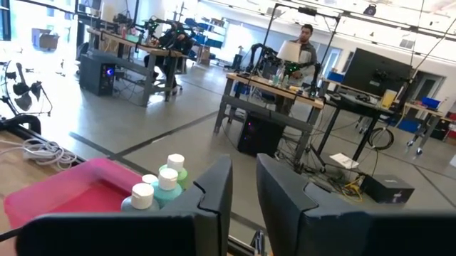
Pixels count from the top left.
How far must the end effector travel sideways and vertically to aim directly at the white cap at (x=143, y=189)?
Answer: Left by 11.9 cm, down by 12.8 cm
Depth to the white cap at (x=143, y=189), please.
Answer: 30.2 cm
